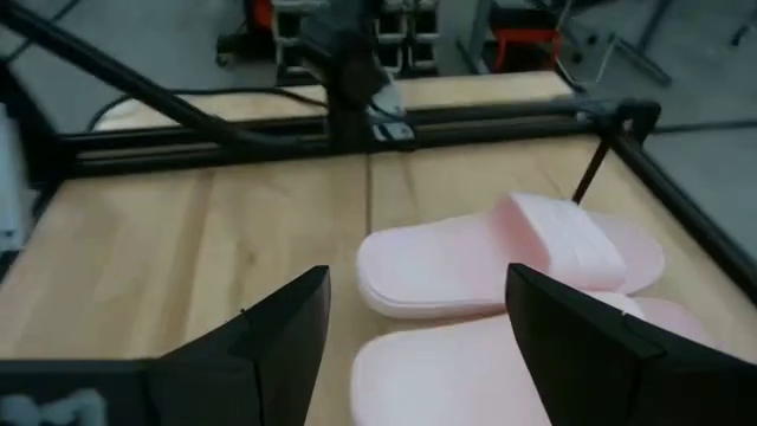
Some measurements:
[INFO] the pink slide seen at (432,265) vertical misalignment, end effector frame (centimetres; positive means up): -8.6
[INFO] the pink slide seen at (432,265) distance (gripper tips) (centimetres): 19.3
